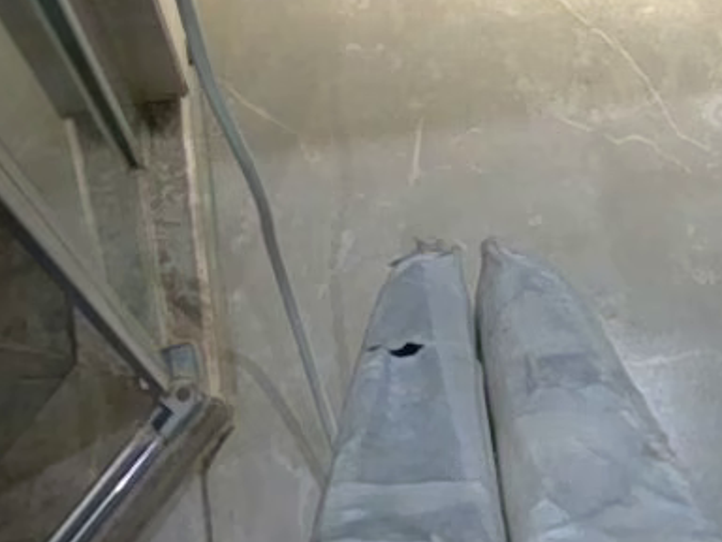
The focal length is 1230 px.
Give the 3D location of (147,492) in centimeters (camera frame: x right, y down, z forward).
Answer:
(-10.5, 10.4, 56.9)

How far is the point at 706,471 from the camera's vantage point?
0.607 m

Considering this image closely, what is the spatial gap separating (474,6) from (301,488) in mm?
283

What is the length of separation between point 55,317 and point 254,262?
4.12 inches

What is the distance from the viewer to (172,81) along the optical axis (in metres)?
0.611

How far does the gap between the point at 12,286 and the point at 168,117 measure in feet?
0.381

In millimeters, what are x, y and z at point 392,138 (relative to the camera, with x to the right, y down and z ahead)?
(11, -70, 662)

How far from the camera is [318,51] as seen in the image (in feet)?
2.227

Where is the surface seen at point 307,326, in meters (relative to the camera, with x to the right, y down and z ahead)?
(-0.033, 0.029, 0.627)

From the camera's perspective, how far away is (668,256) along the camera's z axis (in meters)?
0.641

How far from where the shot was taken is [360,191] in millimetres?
652

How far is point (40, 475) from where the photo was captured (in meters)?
0.558

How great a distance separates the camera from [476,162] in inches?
25.91

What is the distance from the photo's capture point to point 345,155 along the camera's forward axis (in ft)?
2.161

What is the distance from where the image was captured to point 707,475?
0.606m
